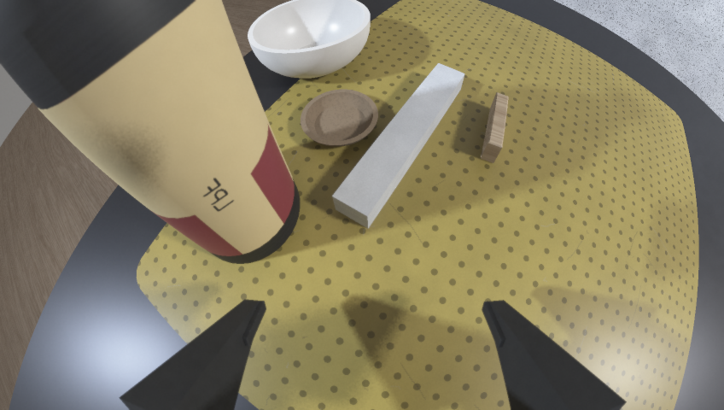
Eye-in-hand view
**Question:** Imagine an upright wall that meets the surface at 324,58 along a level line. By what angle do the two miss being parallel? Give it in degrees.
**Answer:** approx. 7°

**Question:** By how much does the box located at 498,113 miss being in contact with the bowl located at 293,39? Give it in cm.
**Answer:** approx. 10 centimeters

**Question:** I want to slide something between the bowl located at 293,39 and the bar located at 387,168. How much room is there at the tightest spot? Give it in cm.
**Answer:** approx. 5 centimeters

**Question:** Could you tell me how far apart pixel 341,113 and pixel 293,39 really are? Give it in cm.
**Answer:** approx. 10 centimeters

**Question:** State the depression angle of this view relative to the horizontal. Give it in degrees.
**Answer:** approx. 63°

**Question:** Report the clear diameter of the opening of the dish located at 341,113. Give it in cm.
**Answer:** approx. 4 centimeters

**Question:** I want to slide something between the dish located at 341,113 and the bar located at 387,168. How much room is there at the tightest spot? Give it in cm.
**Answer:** approx. 1 centimeter

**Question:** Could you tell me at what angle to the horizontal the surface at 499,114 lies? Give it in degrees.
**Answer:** approx. 1°

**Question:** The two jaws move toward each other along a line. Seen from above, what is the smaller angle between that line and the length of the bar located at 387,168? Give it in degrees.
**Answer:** approx. 58°

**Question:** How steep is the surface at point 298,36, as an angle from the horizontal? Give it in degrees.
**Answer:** approx. 45°

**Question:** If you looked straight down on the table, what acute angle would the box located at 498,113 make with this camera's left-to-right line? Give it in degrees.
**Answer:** approx. 68°

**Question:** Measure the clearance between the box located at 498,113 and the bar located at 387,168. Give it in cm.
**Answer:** approx. 3 centimeters

